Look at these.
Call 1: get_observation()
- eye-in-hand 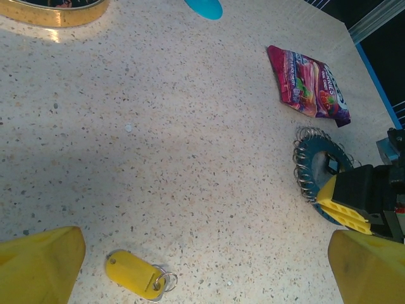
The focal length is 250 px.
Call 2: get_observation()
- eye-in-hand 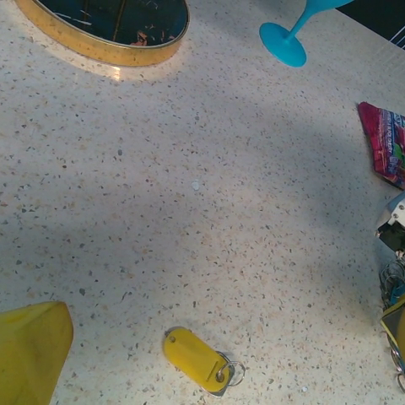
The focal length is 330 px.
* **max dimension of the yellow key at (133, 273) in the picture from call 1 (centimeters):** 6
